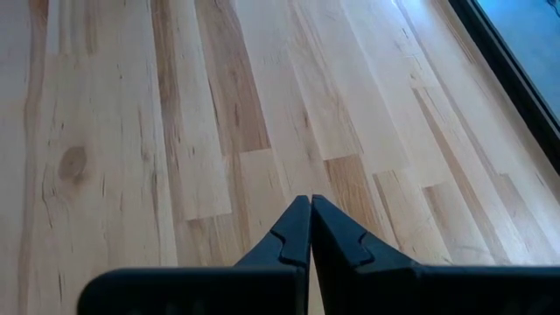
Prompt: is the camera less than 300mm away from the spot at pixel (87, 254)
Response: yes

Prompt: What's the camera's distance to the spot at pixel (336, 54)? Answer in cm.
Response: 31.9cm

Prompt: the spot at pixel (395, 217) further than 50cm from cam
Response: no

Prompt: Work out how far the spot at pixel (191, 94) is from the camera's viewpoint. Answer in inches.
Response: 10.1in

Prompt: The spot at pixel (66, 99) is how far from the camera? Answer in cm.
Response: 23.0cm

